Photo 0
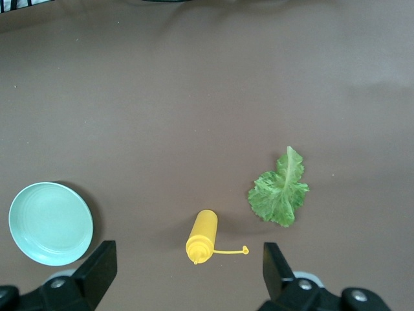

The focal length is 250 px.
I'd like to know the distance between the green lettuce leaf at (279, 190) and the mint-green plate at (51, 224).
20.7 in
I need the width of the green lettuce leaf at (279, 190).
5.3 in
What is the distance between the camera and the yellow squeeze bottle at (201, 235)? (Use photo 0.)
16.8 in
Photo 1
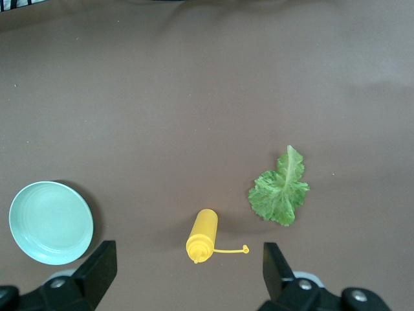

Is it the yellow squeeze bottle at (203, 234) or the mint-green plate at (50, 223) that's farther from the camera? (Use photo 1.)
the mint-green plate
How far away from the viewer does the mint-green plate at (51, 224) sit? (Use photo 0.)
22.9 in
